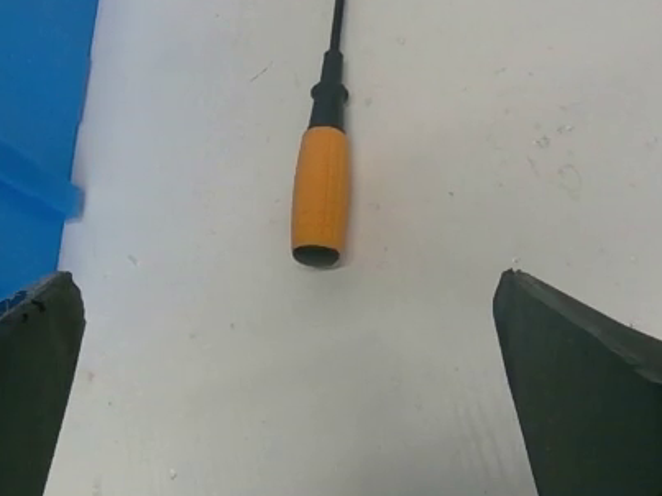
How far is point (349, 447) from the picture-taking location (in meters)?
0.26

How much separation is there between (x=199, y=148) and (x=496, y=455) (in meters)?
0.18

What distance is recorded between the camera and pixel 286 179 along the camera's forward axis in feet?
0.99

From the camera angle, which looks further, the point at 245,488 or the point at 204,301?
the point at 204,301

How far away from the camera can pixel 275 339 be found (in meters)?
0.28

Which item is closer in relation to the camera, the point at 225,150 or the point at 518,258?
the point at 518,258

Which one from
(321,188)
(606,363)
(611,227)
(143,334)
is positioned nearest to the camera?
(606,363)

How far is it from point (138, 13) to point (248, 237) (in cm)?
15.1

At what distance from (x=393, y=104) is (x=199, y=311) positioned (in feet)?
0.39

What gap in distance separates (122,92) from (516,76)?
0.19 meters

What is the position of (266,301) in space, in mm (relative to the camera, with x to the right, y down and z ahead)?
(-26, 21, 288)

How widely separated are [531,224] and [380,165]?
0.07 metres

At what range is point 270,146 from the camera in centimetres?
31.1

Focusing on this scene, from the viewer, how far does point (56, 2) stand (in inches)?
13.45

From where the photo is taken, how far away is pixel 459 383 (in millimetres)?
255

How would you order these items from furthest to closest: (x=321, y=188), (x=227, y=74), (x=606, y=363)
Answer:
(x=227, y=74), (x=321, y=188), (x=606, y=363)

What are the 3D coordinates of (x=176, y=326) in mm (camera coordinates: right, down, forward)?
(-65, 32, 297)

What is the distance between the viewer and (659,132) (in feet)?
0.86

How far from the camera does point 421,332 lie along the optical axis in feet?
0.87

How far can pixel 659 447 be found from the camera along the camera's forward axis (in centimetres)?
8.8

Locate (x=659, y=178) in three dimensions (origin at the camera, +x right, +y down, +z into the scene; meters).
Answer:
(0.117, -0.025, 0.256)

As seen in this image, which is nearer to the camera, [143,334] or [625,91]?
[625,91]

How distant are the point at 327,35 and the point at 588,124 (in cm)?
12.3
